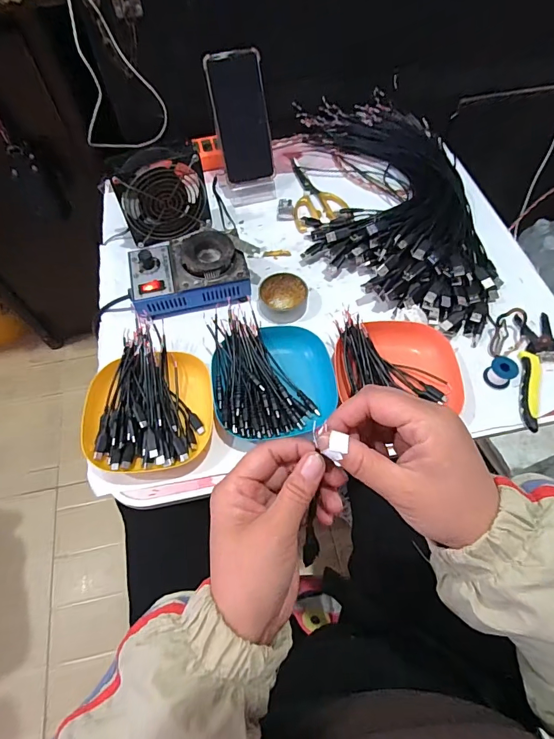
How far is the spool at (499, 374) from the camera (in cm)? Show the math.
Opposite edges: (511, 359), (490, 387)
Actual size across the view ≈ 4.2 cm
Apparent size = √((511 − 490)² + (387 − 359)²) = 35 px
Focal length ≈ 410 px
Distance = focal length × actual size / apparent size = 410 × 4.2 / 35 = 49.2 cm
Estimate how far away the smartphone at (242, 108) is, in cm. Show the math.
Opposite edges: (229, 50), (251, 182)
Actual size across the view ≈ 20.0 cm
Apparent size = √((251 − 229)² + (182 − 50)²) = 134 px
Distance = focal length × actual size / apparent size = 410 × 20.0 / 134 = 61.2 cm
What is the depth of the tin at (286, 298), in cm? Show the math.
Opposite edges: (283, 272), (283, 324)
Actual size across the view ≈ 6.8 cm
Apparent size = 324 − 272 = 52 px
Distance = focal length × actual size / apparent size = 410 × 6.8 / 52 = 53.6 cm
